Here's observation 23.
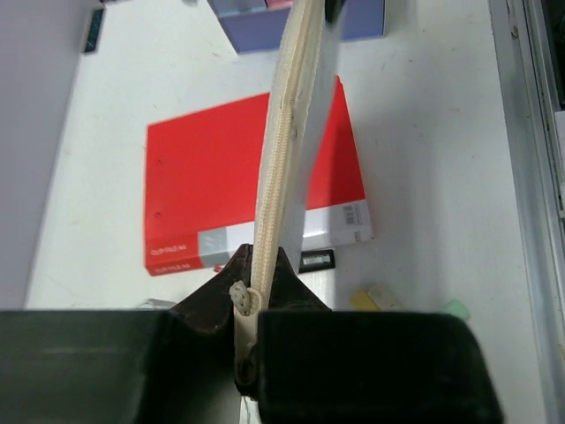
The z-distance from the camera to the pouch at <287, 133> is 12.0cm.
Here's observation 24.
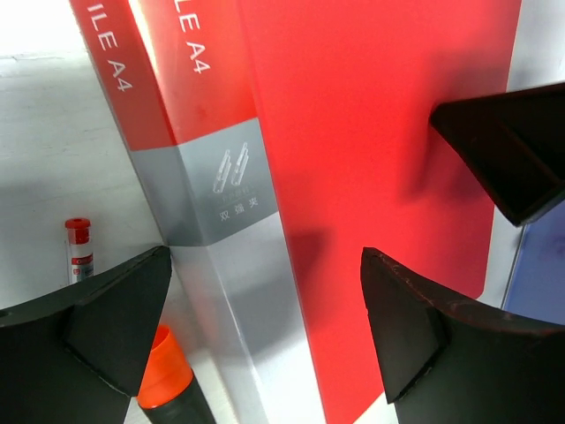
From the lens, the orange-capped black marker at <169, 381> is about 15.5cm away.
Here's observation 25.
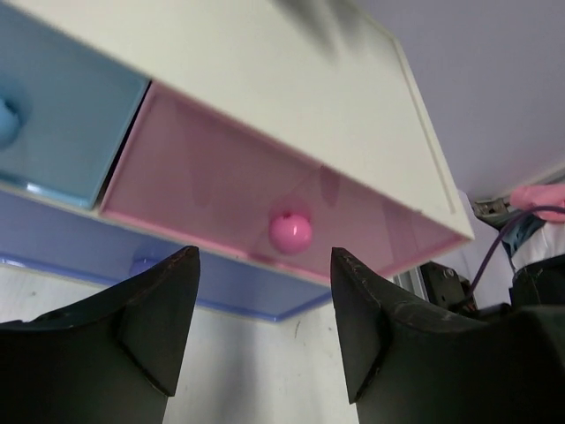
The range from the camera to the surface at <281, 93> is 12.7cm.
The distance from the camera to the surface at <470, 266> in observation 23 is 39.4cm.
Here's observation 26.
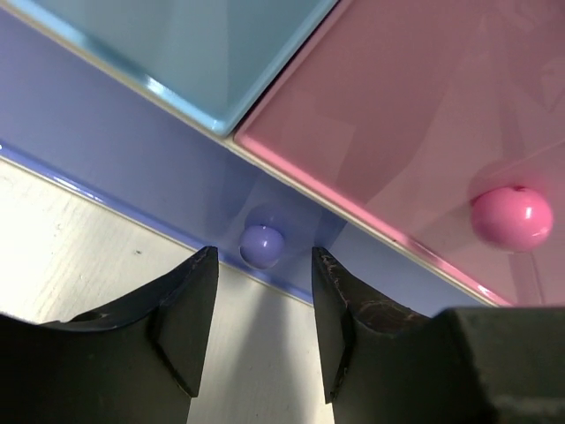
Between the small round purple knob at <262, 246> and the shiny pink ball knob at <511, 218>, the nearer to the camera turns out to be the shiny pink ball knob.
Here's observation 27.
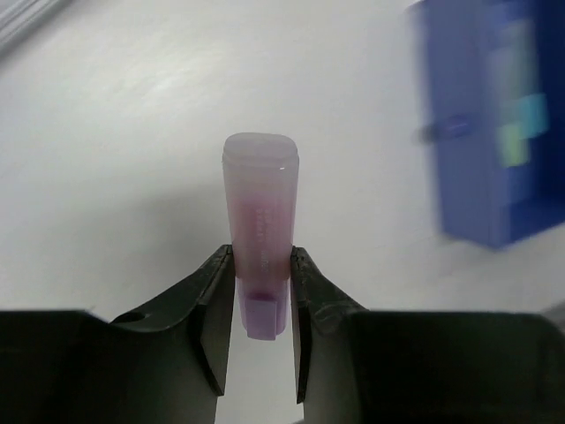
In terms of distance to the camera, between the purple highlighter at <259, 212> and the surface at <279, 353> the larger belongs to the surface at <279, 353>.
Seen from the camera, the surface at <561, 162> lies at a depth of 37.6cm.
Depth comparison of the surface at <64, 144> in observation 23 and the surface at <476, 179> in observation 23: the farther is the surface at <64, 144> in observation 23.
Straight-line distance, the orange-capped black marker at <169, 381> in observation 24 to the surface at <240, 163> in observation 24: 10.4cm.
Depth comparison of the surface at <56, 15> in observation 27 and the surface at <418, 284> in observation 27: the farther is the surface at <418, 284> in observation 27.
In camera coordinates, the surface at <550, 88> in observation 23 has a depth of 41.4cm.
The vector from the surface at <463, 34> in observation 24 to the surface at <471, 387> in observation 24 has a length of 19.8cm.
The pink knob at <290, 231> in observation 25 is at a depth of 15.6cm.
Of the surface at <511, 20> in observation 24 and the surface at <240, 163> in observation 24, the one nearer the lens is the surface at <240, 163> in observation 24.
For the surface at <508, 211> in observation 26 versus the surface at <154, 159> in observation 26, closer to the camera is the surface at <508, 211> in observation 26.
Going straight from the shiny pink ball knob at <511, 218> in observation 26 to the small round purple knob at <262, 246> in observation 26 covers 8.3cm.
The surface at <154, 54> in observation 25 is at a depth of 9.5cm.
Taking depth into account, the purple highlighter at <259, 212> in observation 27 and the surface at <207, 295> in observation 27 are 3.9cm apart.
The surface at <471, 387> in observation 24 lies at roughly 6.5cm from the camera.
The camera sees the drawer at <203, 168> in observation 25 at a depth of 12.6cm.
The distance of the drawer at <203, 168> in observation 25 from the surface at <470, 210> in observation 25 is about 62.9cm.
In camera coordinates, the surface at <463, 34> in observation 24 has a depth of 19.3cm.
